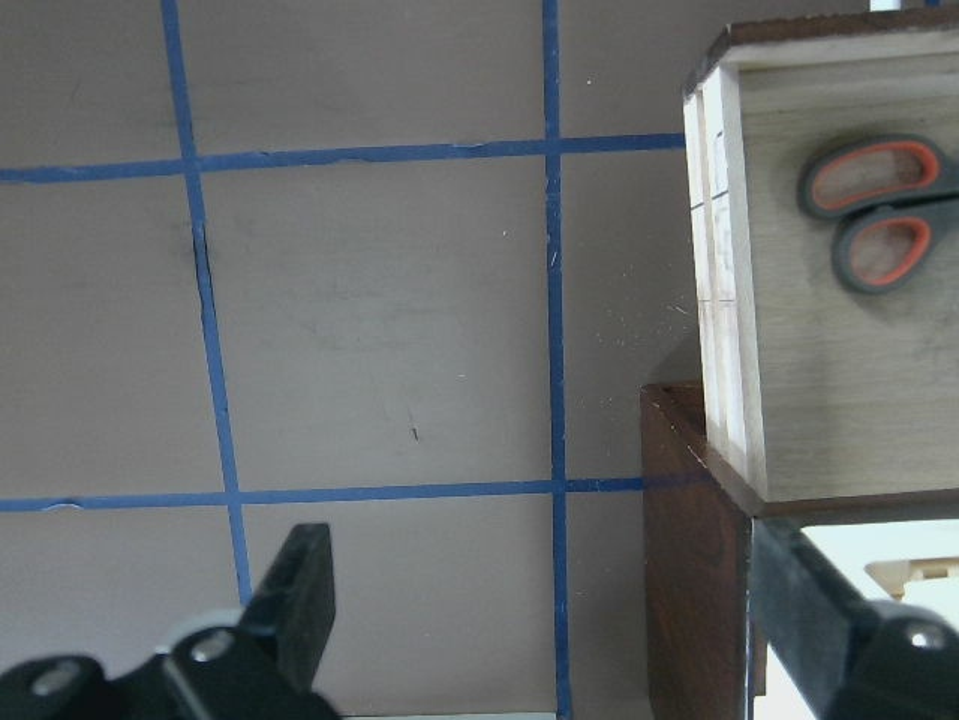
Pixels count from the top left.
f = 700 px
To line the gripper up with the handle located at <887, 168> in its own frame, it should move 18.5 cm to the right and 9.2 cm up.
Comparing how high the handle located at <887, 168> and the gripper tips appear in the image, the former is higher.
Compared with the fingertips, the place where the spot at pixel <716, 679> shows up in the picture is lower.
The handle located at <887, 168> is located 30.5 cm from the end effector's fingertips.
